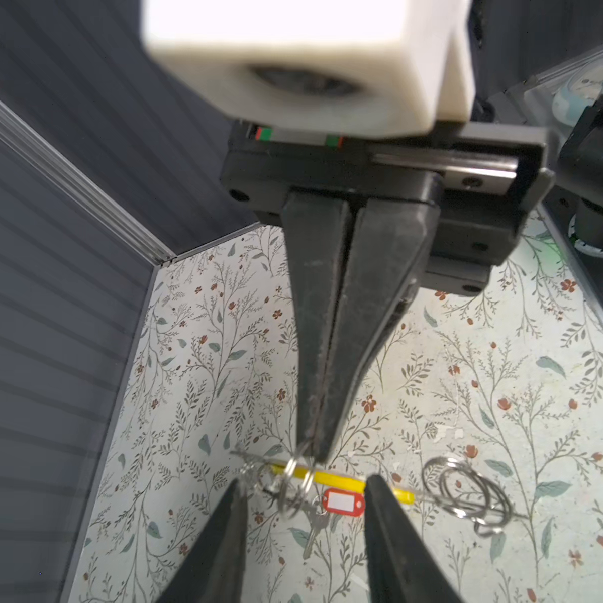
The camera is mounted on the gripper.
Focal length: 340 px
tool-frame planar TCP move to the red tag located at 345,503: 4.8 centimetres right; 26.1 centimetres down.
the red tag located at 345,503 offset from the jaw tips along pointing direction: 17.6 centimetres.
